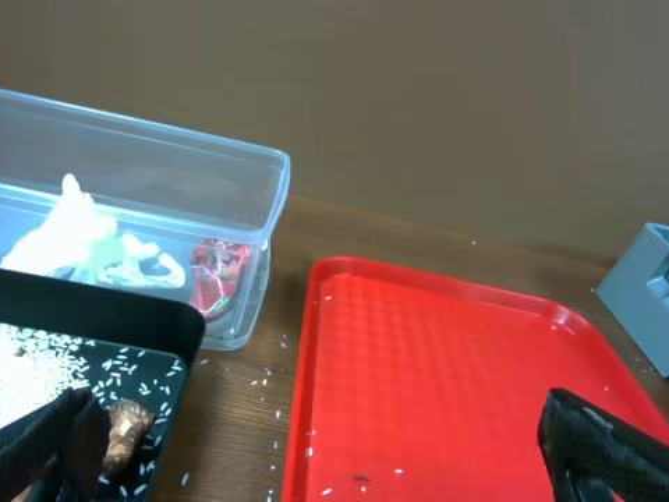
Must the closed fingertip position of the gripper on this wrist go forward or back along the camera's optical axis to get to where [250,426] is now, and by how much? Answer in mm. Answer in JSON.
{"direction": "forward", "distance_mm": 194}

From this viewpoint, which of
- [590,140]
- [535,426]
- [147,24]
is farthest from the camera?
[590,140]

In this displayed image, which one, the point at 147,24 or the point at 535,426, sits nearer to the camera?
the point at 535,426

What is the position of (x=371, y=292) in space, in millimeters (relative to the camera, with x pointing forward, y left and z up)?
(450, -36, -41)

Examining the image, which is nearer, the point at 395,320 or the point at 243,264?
the point at 243,264

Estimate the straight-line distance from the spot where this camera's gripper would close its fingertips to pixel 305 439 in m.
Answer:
0.211

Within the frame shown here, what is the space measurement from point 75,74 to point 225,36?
19.4 cm

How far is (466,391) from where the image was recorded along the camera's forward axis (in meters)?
0.361

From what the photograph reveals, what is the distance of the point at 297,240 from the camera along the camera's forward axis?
20.14 inches

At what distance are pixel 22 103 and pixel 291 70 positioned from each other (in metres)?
0.286

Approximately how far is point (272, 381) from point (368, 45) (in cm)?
40.2

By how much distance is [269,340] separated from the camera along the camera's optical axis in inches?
14.23

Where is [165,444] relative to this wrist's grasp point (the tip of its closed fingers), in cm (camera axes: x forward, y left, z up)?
(14.3, 8.7, -6.9)

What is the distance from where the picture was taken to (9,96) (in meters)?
0.414

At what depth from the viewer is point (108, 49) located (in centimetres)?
53.2

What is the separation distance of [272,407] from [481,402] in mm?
164

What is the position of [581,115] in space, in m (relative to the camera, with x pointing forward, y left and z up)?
(0.565, -0.307, 0.169)

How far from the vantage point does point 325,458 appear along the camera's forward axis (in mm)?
278

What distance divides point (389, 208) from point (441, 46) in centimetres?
21.1

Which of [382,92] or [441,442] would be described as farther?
[382,92]

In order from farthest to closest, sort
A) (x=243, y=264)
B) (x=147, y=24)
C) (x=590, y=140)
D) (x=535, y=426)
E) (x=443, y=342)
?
(x=590, y=140) → (x=147, y=24) → (x=443, y=342) → (x=535, y=426) → (x=243, y=264)

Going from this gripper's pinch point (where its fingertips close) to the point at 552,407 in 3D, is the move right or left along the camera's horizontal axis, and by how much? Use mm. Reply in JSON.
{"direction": "right", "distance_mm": 47}

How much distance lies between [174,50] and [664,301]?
609mm

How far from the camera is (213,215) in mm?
484

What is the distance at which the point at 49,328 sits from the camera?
1.021 feet

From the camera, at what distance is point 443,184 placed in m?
0.612

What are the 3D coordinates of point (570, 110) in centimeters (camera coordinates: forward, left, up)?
(56.4, -29.2, 17.3)
